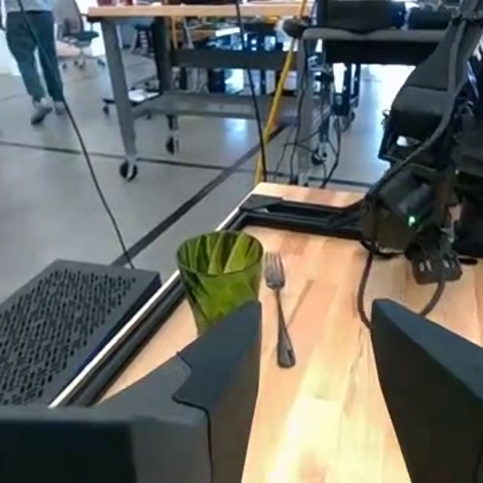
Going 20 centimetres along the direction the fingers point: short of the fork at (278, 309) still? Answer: yep
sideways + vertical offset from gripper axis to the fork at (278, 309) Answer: left by 0.6 inches, then down by 8.1 inches
